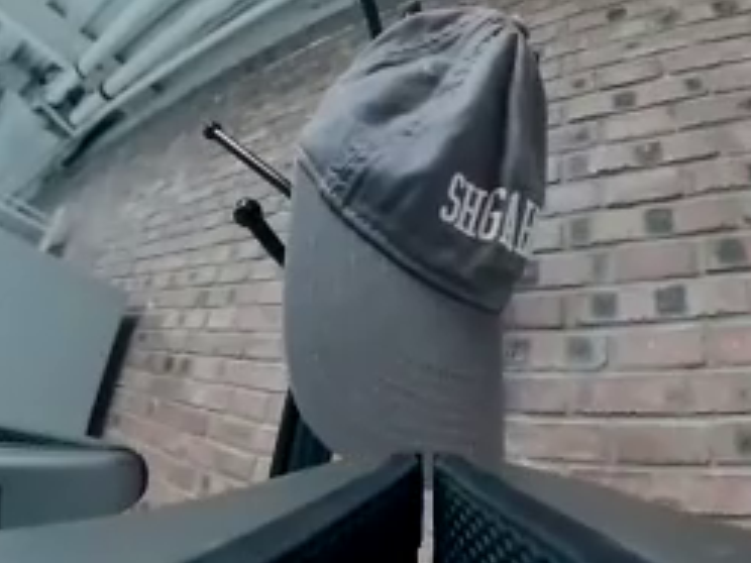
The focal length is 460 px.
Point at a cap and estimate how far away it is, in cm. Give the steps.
Pixel: (422, 155)
Endpoints: (293, 219), (528, 244)
Size in pixels = √((528 − 293)² + (244 − 219)²) = 236 px
Physical size ≈ 10.6 cm
Distance = focal length × physical size / size in pixels = 460 × 10.6 / 236 = 20.7 cm
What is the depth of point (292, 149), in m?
1.179
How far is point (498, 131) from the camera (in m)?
0.211
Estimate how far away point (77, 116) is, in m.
2.111
